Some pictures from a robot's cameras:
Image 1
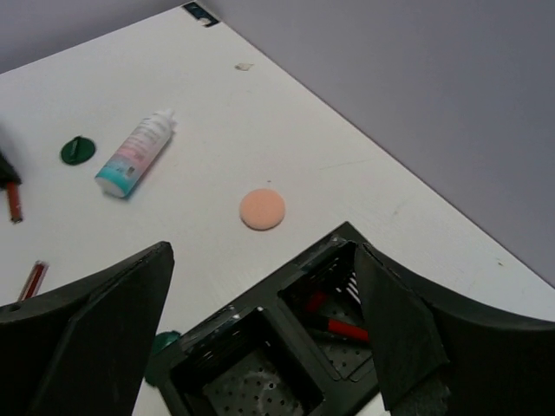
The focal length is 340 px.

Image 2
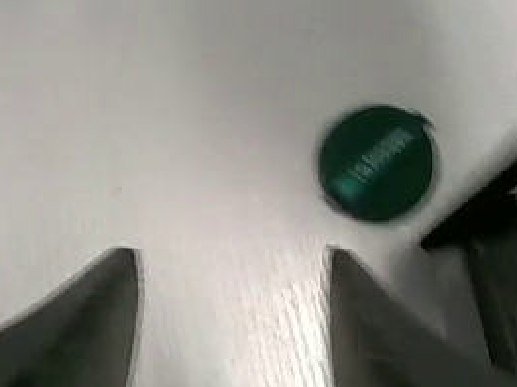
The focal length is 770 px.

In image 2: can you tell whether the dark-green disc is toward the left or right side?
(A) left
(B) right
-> (B)
